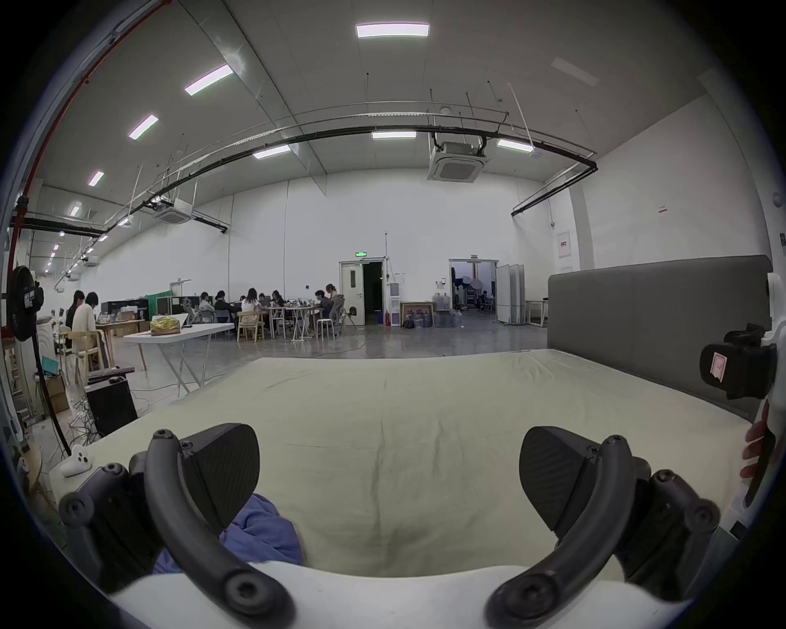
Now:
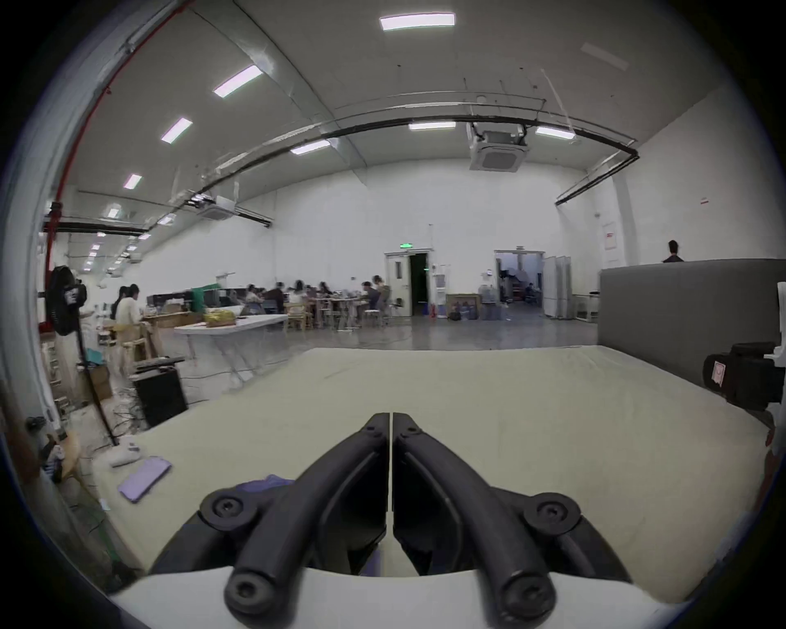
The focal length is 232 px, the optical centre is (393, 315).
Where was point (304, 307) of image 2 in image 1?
[257, 316]
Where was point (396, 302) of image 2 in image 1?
[350, 311]
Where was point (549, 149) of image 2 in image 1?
[508, 161]
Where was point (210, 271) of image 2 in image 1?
[164, 279]
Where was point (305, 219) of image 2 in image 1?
[261, 225]
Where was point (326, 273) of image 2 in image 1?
[281, 282]
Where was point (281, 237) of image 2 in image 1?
[237, 243]
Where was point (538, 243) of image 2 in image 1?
[492, 251]
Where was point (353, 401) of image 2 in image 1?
[294, 411]
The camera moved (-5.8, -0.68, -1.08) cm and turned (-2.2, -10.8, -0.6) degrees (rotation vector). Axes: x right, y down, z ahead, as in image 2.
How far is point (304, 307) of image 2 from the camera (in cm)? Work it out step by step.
Same point in image 1: (257, 316)
Lens distortion: too large to triangulate
Estimated depth ≈ 529.9 cm
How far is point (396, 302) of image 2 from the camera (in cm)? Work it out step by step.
Same point in image 1: (350, 311)
Lens distortion: small
With the camera's turn undone = (350, 311) rotated by (2.2, 10.8, 0.6) degrees = (394, 302)
Disparity in x = 394 - 396 = -2 px, too small to triangulate
Estimated depth ≈ 729.6 cm
